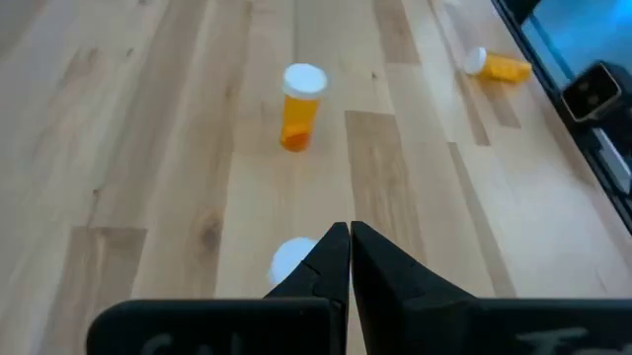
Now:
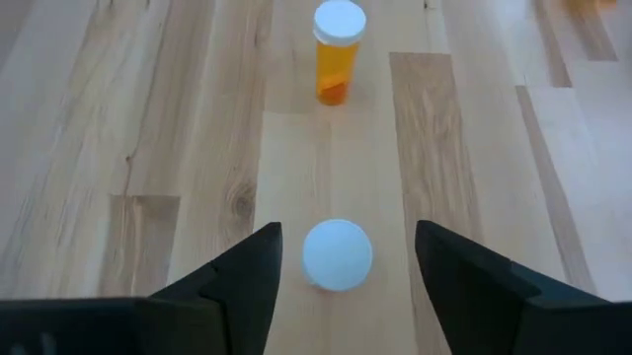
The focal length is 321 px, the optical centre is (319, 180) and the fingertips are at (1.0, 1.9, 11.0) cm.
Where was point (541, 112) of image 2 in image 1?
[469, 164]
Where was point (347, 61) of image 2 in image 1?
[310, 113]
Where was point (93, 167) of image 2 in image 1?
[56, 198]
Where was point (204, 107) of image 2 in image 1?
[176, 147]
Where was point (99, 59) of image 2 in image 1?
[73, 100]
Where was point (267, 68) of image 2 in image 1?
[237, 115]
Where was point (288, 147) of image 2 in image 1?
[255, 185]
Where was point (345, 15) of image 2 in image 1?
[309, 74]
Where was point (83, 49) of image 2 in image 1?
[58, 93]
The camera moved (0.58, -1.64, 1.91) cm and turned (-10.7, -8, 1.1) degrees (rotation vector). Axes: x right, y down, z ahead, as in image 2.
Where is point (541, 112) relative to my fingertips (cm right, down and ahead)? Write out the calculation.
In image 1: (469, 164)
Lens distortion: small
With the camera's turn undone = (469, 164) rotated by (10.7, 8, -1.1) degrees = (533, 95)
Parallax in y = 95 - 112 = -17 px
Pixels from centre = 95 - 180 = -85 px
Depth = (focal length * move down - pixels from centre * move ahead) / parallax = (321 * (-1.64) - (-85) * 1.91) / (-17) = (-526.44 - (-162.35)) / (-17) = -364.09 / (-17) = 21.4 cm
Right of the camera ~ 15.0 cm
Down from the camera ~ -4.6 cm
Offset = (right, down, depth) - fingertips = (15.0, -4.6, 21.4) - (1.0, 1.9, 11.0) = (14.0, -6.5, 10.4) cm
Between the fingers? no
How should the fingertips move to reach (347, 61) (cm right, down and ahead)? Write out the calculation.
In image 1: (310, 113)
Lens distortion: small
With the camera's turn undone = (310, 113) rotated by (10.7, 8, -1.1) degrees = (354, 46)
Parallax in y = 46 - 61 = -15 px
Pixels from centre = 46 - 180 = -134 px
Depth = (focal length * move down - pixels from centre * move ahead) / parallax = (321 * (-1.64) - (-134) * 1.91) / (-15) = (-526.44 - (-255.94)) / (-15) = -270.5 / (-15) = 18.0 cm
Right of the camera = (x - centre x) * depth / focal length = (347 - 319) * 18.0 / 321 = 1.6 cm
Down from the camera = (y - centre y) * depth / focal length = (61 - 180) * 18.0 / 321 = -6.7 cm
Offset = (right, down, depth) - fingertips = (1.6, -6.7, 18.0) - (1.0, 1.9, 11.0) = (0.6, -8.6, 7.0) cm
Between the fingers? no
